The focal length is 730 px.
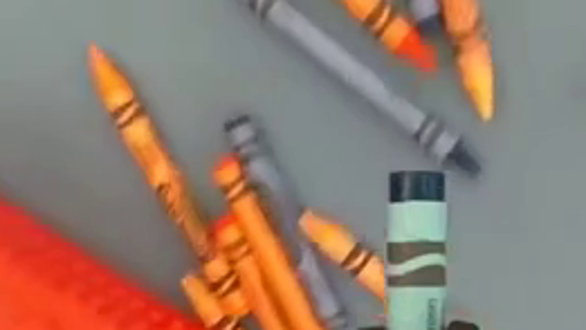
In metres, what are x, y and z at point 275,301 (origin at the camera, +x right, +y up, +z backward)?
(-0.005, -0.043, -0.229)

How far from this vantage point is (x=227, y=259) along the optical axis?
229 millimetres

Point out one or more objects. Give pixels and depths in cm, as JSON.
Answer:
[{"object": "pale green crayon", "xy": [411, 317], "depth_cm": 9.5}]

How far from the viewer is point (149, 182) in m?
0.23

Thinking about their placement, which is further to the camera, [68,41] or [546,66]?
[68,41]

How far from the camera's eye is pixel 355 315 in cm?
23.0

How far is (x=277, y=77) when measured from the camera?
22.3 centimetres

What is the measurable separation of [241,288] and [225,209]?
2.5cm

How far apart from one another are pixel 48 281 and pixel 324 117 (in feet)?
0.30

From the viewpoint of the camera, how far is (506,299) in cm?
22.1

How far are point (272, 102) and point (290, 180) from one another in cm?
2.4

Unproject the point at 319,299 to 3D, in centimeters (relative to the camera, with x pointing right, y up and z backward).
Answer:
(0.9, -4.2, -22.5)

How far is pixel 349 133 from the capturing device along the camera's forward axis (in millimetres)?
222

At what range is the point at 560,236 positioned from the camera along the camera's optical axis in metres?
0.21

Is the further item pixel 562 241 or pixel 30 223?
pixel 30 223

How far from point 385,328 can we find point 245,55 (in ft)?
0.45

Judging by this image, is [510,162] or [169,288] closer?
[510,162]

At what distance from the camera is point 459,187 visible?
0.22 metres
